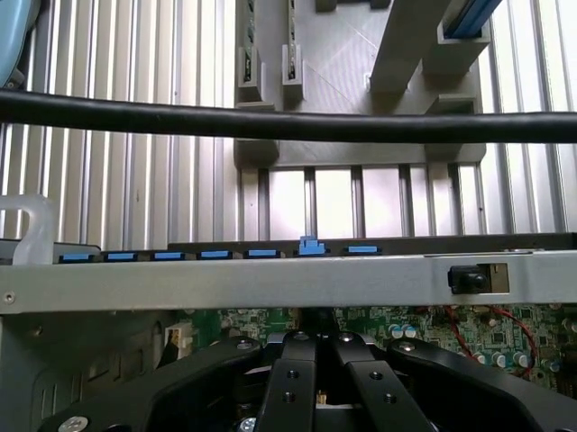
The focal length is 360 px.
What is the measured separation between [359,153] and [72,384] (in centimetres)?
24.7

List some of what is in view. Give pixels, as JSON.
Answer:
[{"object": "black cable", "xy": [271, 121]}]

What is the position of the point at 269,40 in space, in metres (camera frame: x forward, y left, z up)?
(0.309, 0.016, 0.158)

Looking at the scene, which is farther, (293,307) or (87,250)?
(87,250)

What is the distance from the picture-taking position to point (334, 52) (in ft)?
1.002

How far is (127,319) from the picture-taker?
0.218 meters

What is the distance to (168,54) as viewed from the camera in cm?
32.1

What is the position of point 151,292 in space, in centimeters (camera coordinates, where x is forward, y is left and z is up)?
(12.2, 4.7, -2.5)

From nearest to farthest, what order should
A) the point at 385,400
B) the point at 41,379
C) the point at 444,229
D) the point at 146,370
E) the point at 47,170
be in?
1. the point at 385,400
2. the point at 41,379
3. the point at 146,370
4. the point at 444,229
5. the point at 47,170

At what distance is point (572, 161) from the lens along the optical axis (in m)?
0.286

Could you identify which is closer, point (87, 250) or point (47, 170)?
point (87, 250)

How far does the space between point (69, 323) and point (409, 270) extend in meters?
0.153

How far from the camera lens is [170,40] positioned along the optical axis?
323 millimetres

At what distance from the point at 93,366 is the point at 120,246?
134 millimetres

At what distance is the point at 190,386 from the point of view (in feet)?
0.294

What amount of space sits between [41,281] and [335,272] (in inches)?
4.12

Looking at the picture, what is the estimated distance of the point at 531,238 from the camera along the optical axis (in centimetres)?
26.2

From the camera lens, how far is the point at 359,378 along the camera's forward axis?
8.8 centimetres
